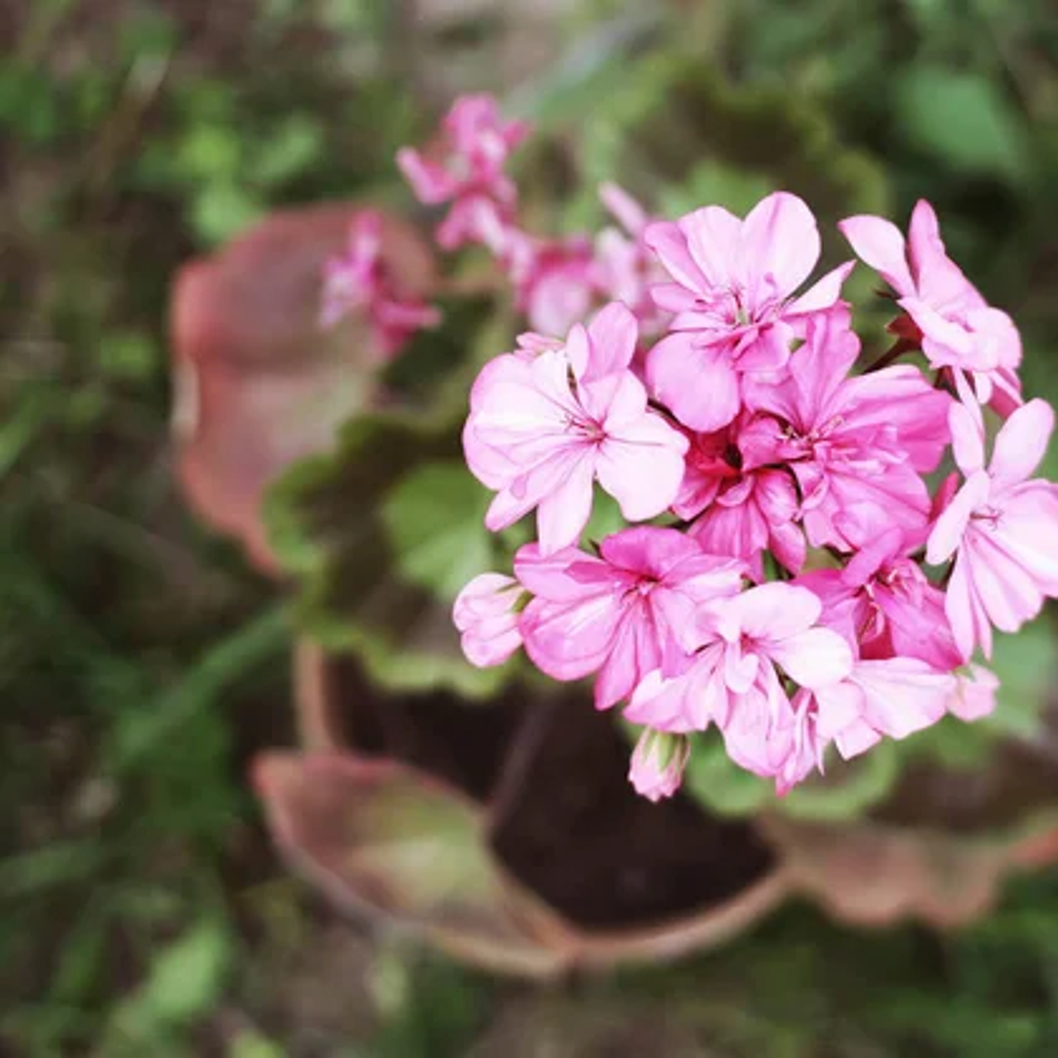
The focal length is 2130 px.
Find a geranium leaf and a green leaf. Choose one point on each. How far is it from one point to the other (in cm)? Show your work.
Geranium leaf: pixel (270, 361), depth ≈ 49.4 cm
Green leaf: pixel (399, 852), depth ≈ 49.1 cm
Offset in the image plane ≈ 11.7 cm
Depth offset = 49.4 − 49.1 = 0.3 cm
Distance = √(offset in the image plane² + depth offset²) = √(11.7² + 0.3²) = 11.7 cm
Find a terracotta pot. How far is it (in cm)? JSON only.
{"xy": [502, 830], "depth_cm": 47.8}
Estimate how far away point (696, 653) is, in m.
0.341
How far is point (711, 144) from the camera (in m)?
0.473
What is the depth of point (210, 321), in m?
0.489
